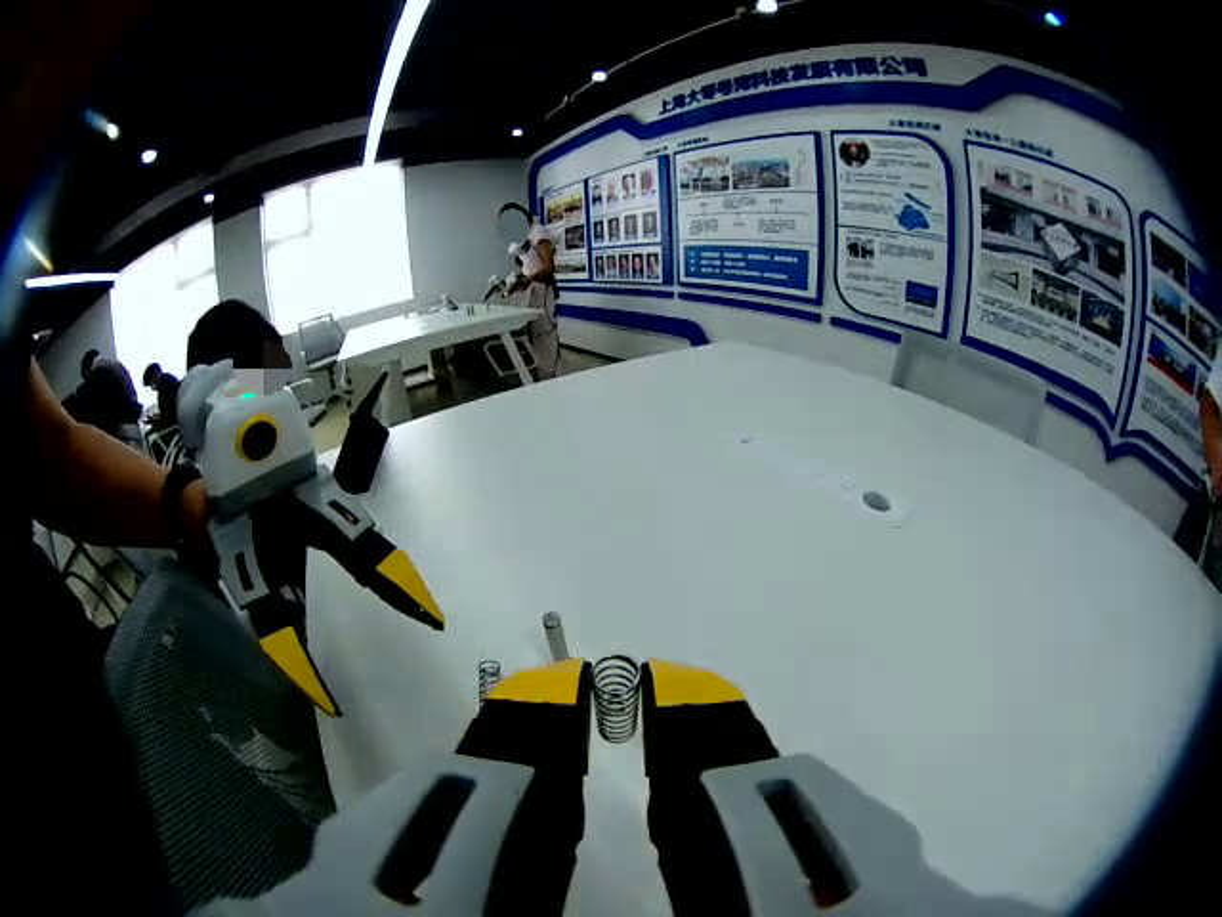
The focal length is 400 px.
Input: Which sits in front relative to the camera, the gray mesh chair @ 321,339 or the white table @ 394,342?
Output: The white table
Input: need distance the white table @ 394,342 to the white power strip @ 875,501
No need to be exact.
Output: 84 in
